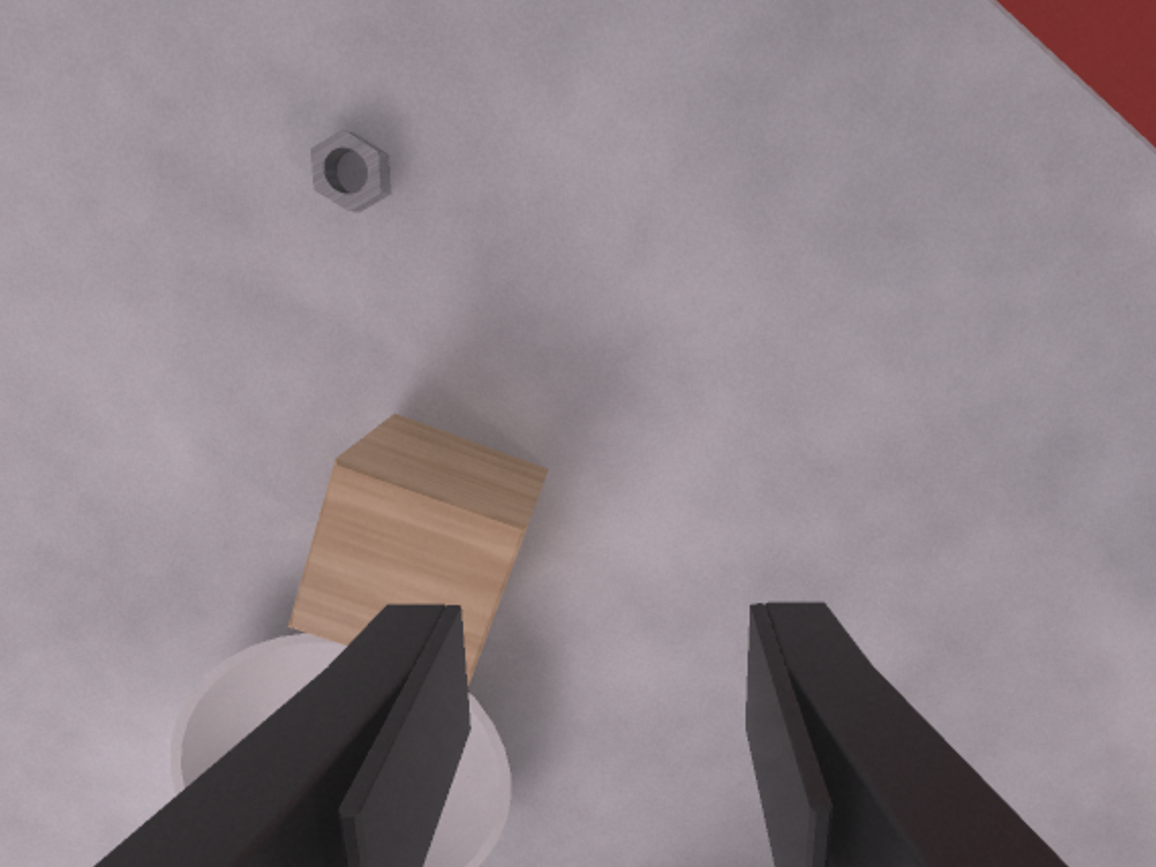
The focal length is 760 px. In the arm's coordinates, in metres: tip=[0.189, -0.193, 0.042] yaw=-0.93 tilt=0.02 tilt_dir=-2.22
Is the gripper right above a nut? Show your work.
Nut: pixel (330, 179)
Spot straight below the gripper: (622, 455)
Offset right in the picture ≈ -0.069 m
Offset up in the picture ≈ 0.073 m
Picture right, in the arm's axes = (cos(yaw), sin(yaw)) = (cos(-0.93), sin(-0.93)) = (0.598, -0.802)
Picture up, in the arm's axes = (-sin(yaw), cos(yaw)) = (0.802, 0.598)
Move = offset right × picture right + offset up × picture up = -0.069 × (0.598, -0.802) + 0.073 × (0.802, 0.598) = (0.017, 0.099) m
Target = tip + move = (0.189, -0.193) + (0.017, 0.099) = (0.206, -0.094) m
Distance to move = √(0.017² + 0.099²) = 0.100 m
Lined up (within 0.02 m)? 0.100 ≥ 0.02, so no
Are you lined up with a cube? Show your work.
Cube: pixel (415, 530)
Spot straight below the gripper: (622, 455)
Offset right in the picture ≈ -0.045 m
Offset up in the picture ≈ -0.004 m
Picture right, in the arm's axes = (cos(yaw), sin(yaw)) = (cos(-0.93), sin(-0.93)) = (0.598, -0.802)
Picture up, in the arm's axes = (-sin(yaw), cos(yaw)) = (0.802, 0.598)
Move = offset right × picture right + offset up × picture up = -0.045 × (0.598, -0.802) + (-0.004) × (0.802, 0.598) = (-0.030, 0.034) m
Target = tip + move = (0.189, -0.193) + (-0.030, 0.034) = (0.159, -0.159) m
Distance to move = √((-0.030)² + 0.034²) = 0.045 m
Lined up (within 0.02 m)? 0.045 ≥ 0.02, so no
